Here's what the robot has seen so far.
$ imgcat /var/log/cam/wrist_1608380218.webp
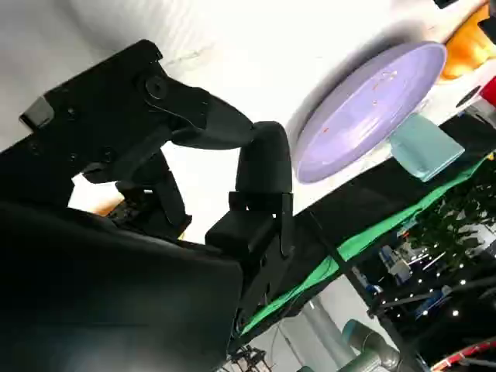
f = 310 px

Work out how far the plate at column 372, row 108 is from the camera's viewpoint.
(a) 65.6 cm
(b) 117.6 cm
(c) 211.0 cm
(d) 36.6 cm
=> (d)
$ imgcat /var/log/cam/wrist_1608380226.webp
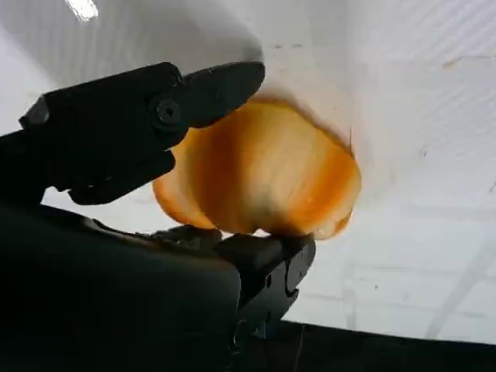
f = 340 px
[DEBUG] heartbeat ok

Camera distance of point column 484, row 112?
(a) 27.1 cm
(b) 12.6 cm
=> (b)
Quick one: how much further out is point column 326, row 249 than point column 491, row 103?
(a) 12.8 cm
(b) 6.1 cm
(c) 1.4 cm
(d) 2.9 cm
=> (a)
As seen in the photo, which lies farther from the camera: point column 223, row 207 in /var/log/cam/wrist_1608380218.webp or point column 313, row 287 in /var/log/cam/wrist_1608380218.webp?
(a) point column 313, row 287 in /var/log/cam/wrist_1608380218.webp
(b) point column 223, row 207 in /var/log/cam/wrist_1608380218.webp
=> (a)
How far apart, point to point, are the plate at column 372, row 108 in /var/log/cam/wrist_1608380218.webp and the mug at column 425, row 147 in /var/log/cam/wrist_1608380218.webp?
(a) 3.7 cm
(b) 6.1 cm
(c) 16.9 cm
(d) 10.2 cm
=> (c)
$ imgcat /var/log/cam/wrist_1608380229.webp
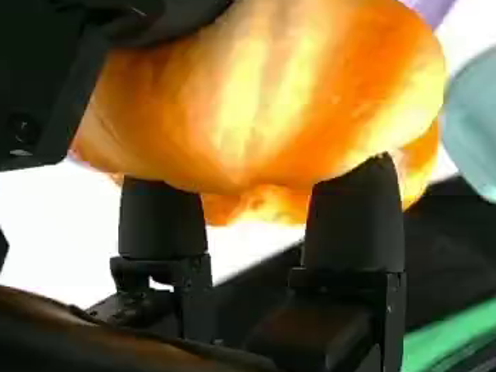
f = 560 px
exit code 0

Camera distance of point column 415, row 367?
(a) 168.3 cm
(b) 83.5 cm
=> (b)
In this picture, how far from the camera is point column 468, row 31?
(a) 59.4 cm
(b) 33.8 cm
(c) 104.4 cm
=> (b)
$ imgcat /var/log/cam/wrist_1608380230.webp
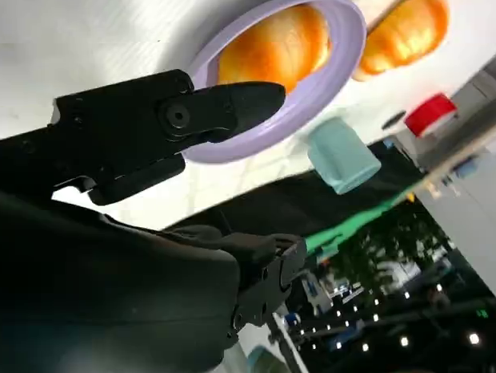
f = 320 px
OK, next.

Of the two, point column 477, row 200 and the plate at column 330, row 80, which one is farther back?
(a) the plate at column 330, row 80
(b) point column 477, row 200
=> (b)
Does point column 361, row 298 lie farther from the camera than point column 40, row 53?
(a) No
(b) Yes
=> (b)
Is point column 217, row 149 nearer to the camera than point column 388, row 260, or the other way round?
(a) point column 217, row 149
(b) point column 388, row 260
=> (a)
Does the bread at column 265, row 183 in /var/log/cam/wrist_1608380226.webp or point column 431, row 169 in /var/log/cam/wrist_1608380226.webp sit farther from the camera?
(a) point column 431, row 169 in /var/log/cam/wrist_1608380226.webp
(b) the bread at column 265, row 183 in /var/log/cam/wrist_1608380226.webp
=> (a)
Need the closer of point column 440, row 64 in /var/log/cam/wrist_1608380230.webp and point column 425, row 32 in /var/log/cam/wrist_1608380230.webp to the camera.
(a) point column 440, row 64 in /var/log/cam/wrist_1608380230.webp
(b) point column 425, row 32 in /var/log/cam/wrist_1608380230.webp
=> (b)
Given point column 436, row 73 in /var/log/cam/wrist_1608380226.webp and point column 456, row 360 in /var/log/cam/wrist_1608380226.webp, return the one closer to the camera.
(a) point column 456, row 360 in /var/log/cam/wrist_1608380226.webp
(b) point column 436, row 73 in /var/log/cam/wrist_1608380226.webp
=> (b)
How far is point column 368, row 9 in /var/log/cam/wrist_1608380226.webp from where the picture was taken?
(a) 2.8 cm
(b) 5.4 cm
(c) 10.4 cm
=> (c)
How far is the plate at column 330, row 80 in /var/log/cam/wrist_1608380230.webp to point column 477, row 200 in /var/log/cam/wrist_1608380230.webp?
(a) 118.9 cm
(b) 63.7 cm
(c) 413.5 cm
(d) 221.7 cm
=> (d)
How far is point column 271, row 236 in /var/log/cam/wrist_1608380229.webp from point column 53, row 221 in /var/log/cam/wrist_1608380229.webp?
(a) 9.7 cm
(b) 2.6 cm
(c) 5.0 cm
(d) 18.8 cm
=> (d)
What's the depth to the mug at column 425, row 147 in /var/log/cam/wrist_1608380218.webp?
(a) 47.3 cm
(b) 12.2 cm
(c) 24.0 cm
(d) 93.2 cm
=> (a)
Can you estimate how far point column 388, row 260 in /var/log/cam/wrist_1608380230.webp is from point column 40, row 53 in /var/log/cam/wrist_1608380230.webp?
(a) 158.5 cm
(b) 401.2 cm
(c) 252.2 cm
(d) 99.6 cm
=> (b)
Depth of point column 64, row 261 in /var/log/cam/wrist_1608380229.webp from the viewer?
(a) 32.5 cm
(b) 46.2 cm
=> (a)
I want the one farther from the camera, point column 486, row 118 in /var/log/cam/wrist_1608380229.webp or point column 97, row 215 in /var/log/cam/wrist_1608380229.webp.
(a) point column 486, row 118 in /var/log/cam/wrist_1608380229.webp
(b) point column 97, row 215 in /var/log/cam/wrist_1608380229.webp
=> (a)
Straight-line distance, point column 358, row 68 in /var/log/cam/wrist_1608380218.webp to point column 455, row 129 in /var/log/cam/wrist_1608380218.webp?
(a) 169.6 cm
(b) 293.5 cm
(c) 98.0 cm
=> (c)
